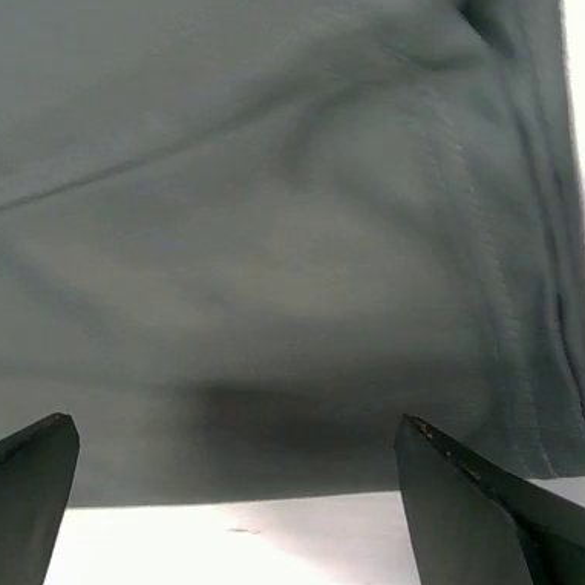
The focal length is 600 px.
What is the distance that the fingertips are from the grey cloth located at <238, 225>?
about 2.3 inches

